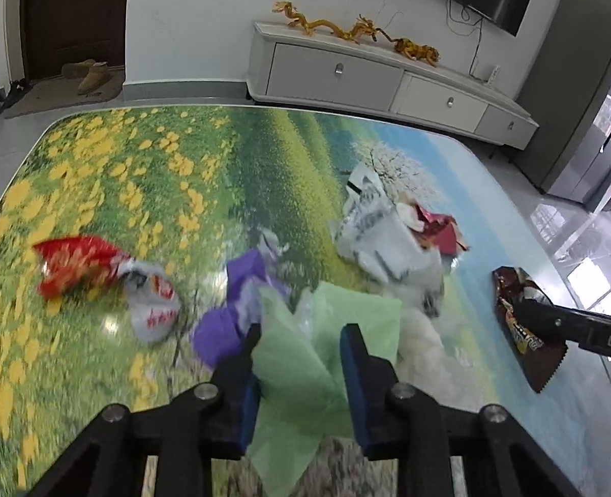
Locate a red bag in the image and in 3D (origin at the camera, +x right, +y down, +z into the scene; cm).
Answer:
(75, 267), at (-12.8, 1.0, 13.9)

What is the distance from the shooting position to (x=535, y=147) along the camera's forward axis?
1.613 m

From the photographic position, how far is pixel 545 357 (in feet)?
0.539

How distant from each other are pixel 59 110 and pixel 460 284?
176.5 centimetres

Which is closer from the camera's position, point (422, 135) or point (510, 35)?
point (422, 135)

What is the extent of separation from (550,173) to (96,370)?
89.93 inches

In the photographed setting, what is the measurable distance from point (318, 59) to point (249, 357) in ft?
4.077

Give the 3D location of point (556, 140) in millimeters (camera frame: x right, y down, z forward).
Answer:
(1620, -700, 1435)

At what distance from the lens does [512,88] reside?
1608mm

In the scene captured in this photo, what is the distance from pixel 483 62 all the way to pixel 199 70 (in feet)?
5.364

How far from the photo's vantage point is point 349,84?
1179 millimetres

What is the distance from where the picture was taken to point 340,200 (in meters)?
0.259

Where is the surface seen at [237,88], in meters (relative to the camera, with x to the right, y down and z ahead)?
(-0.331, -0.777, 1.346)

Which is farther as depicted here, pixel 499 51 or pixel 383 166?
pixel 499 51

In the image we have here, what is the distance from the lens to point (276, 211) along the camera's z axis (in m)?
0.233

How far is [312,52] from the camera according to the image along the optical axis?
3.386 feet

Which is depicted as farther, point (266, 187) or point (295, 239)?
point (266, 187)

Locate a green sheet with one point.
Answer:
(309, 366)

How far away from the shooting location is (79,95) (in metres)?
1.189
